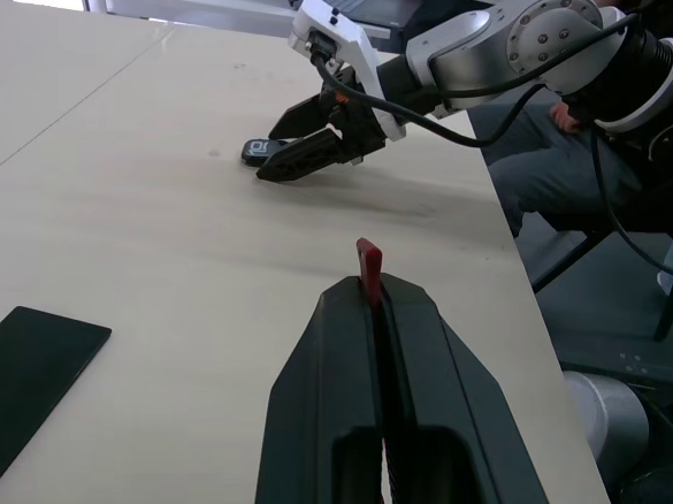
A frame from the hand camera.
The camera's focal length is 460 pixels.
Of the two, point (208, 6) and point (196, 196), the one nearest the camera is point (196, 196).
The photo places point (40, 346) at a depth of 0.22 meters.
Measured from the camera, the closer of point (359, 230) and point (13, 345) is point (13, 345).
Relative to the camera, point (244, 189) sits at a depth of 0.35 meters.
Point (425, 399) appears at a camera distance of 0.06 meters.
